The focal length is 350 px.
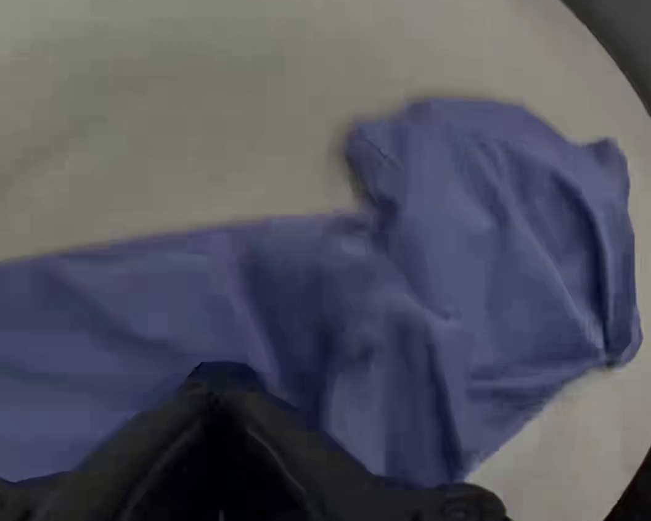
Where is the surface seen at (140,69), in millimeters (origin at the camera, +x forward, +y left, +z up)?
(156, 99, 107)

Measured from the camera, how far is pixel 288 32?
199 mm

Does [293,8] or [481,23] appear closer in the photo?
[293,8]

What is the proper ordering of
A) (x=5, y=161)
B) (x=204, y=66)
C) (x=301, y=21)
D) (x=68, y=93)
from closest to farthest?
(x=5, y=161)
(x=68, y=93)
(x=204, y=66)
(x=301, y=21)

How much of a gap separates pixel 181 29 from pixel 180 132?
8.5 centimetres

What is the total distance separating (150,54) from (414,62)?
0.185 meters

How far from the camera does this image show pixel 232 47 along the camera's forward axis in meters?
0.181

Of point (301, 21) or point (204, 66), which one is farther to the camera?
point (301, 21)

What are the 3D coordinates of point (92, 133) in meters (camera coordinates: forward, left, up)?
(0.137, 0.113, 0.062)

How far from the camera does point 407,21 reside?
249 mm

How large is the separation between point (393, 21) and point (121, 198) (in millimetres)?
249

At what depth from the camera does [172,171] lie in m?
0.148

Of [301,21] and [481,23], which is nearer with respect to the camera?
[301,21]

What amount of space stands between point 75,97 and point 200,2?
0.116 m

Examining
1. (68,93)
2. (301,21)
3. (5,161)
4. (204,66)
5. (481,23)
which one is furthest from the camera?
(481,23)

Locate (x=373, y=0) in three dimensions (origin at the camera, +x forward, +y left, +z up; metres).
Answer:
(0.245, -0.055, 0.214)

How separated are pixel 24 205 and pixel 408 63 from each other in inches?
10.16

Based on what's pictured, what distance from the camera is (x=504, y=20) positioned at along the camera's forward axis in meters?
0.327

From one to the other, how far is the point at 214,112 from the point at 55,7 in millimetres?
160

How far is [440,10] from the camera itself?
0.912 feet

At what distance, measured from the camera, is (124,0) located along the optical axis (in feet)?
0.547

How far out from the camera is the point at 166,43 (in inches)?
6.56

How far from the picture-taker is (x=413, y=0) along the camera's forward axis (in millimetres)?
268
